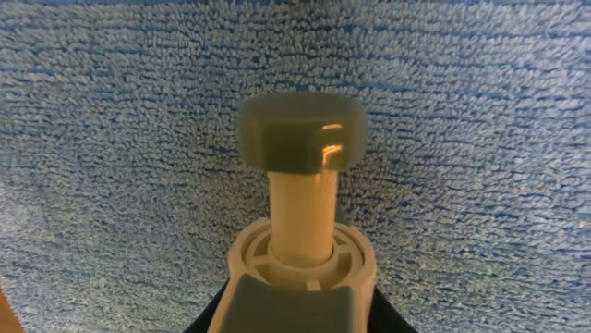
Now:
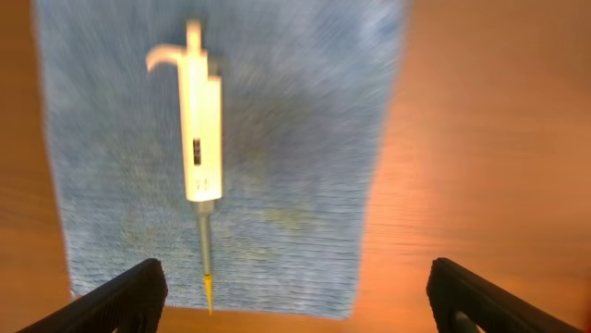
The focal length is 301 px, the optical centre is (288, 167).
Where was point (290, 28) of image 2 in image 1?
[523, 93]
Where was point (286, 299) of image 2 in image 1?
out of view
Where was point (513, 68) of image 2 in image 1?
out of view
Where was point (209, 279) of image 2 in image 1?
out of view
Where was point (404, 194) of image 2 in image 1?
out of view
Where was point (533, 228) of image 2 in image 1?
out of view
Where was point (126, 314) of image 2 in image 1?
on the gripper
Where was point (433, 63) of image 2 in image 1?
out of view
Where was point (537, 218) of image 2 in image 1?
out of view
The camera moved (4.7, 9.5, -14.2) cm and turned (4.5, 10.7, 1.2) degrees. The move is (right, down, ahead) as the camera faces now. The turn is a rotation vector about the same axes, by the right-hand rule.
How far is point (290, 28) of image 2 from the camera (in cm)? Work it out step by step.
In image 1: (523, 93)
Lens distortion: small
Corrected for the turn = (523, 93) rotated by (-4.5, -10.7, -1.2) degrees = (439, 121)
Parallax in x = 439 − 290 = 149 px
Pixels from centre = 439 − 288 = 151 px
Depth = (focal length × move right − pixels from centre × move ahead) ÷ parallax = (301 × 4.7 − 151 × (-14.2)) ÷ 149 = (1414.7 − (-2144.2)) ÷ 149 = 3558.9 ÷ 149 = 23.9 cm
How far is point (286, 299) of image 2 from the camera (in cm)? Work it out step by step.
In image 1: out of view, so can't triangulate
Estimated depth ≈ 30.8 cm
